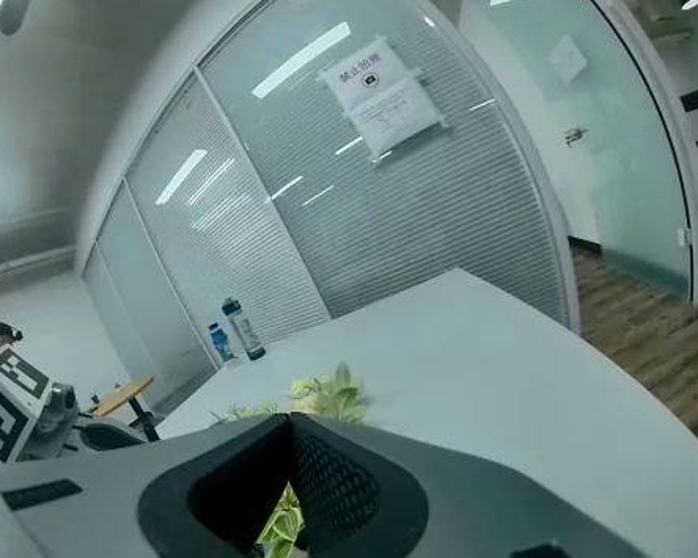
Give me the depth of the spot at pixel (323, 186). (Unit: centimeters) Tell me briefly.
105.5 cm, roughly.
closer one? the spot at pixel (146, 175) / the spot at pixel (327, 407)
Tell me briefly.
The spot at pixel (327, 407) is closer.
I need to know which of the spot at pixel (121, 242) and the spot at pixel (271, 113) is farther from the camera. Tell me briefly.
Farther: the spot at pixel (121, 242)
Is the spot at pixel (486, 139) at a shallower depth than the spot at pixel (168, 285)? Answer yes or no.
Yes
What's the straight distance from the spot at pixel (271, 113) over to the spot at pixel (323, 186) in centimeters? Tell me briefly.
Looks like 46.9 cm.
